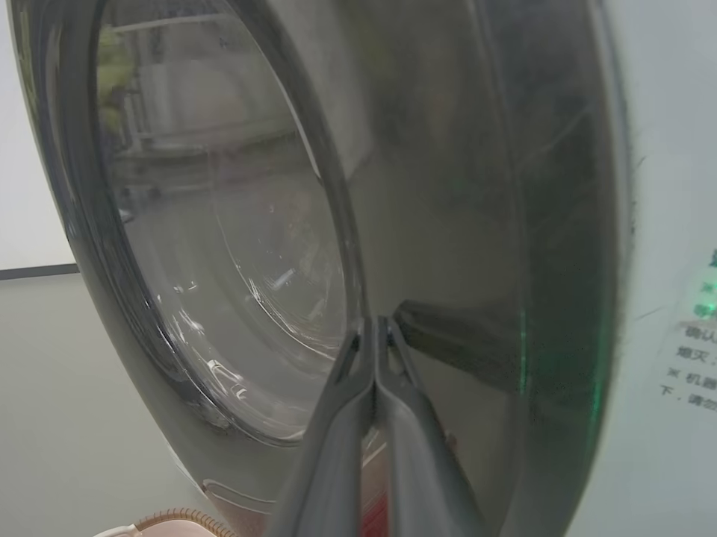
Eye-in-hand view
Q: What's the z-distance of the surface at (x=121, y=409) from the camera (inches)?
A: Close to 27.4 in.
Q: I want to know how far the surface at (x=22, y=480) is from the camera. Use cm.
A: Estimated at 54.7 cm.
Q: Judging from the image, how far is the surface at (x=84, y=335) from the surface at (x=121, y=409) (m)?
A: It comes to 0.382 m.
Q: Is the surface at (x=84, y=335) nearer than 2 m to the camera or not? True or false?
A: True.
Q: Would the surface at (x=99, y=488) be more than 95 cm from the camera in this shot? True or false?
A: False.
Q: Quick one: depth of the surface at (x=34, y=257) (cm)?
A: 129.7 cm or so.
